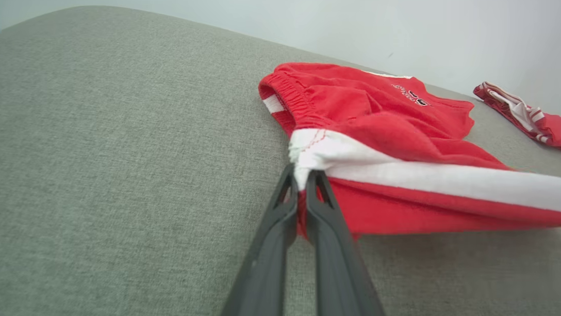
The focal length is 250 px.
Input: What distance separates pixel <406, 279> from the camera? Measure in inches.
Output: About 6.2 inches from the camera.
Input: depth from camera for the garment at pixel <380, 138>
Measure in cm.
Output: 11.8 centimeters from the camera.
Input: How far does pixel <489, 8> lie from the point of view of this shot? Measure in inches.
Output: I'd say 19.2 inches.
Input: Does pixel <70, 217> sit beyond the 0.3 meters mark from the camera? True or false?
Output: False.
